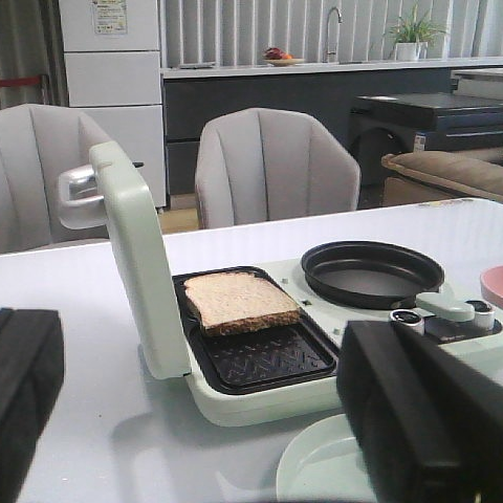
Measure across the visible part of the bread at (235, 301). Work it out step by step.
True span ≈ 10.6 cm
Endpoints: (191, 307), (286, 295)
Span in the image = √((286 - 191)² + (307 - 295)²) = 96 px
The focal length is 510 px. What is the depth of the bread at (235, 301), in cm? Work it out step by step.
Depth = focal length · true span / span in the image = 510 · 10.6 / 96 = 56.3 cm
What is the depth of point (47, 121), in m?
1.72
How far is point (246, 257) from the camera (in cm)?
86.0
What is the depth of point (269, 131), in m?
1.51
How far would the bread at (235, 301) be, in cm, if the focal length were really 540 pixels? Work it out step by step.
Depth = focal length · true span / span in the image = 540 · 10.6 / 96 = 59.6 cm
